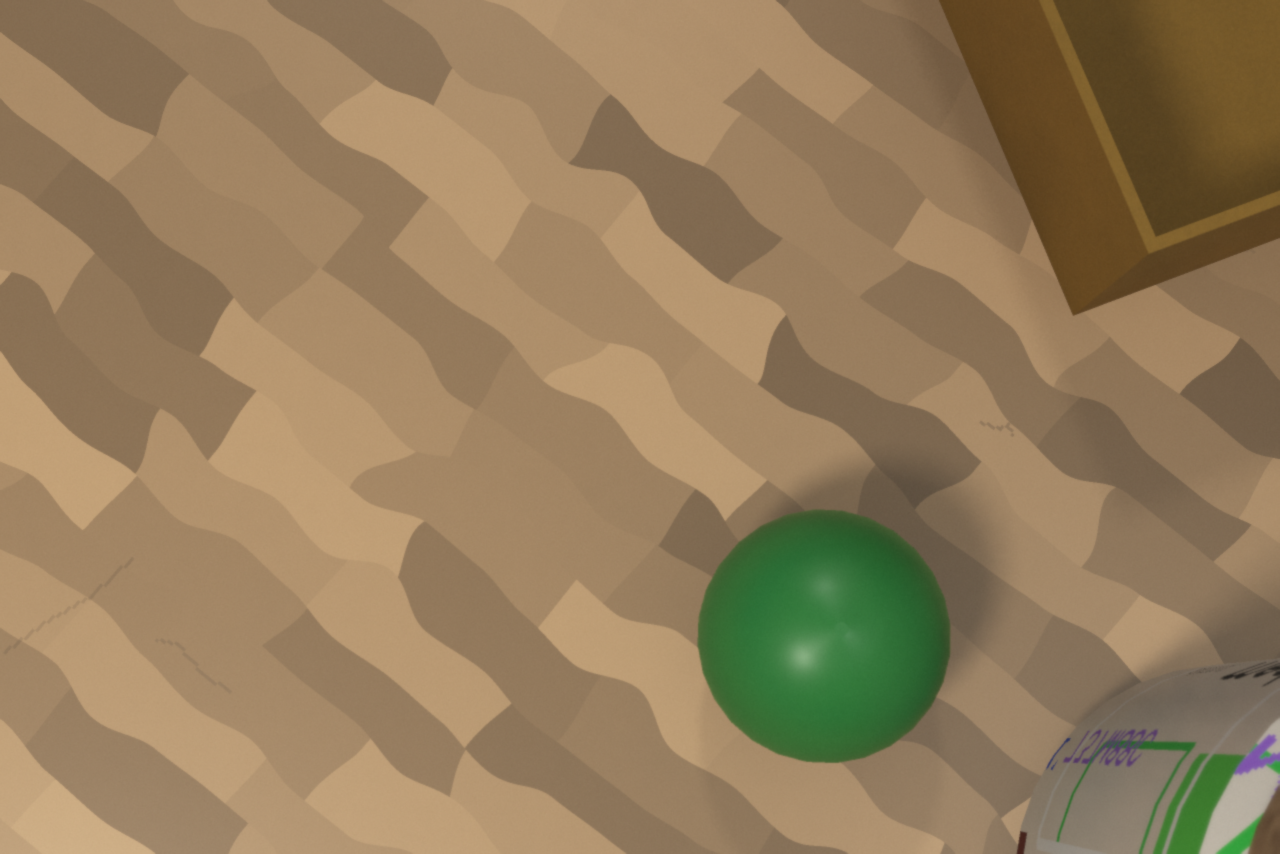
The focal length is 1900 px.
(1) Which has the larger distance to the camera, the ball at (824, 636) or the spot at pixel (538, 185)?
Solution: The spot at pixel (538, 185)
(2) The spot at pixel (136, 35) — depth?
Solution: Roughly 0.332 metres
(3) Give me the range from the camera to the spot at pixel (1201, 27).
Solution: Roughly 0.336 metres
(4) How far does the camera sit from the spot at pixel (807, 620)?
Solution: Roughly 0.281 metres
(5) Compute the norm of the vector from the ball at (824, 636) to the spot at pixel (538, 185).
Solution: Roughly 0.099 metres
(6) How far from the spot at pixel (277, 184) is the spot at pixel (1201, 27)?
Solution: Roughly 0.165 metres
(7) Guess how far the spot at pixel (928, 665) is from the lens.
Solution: Roughly 0.287 metres
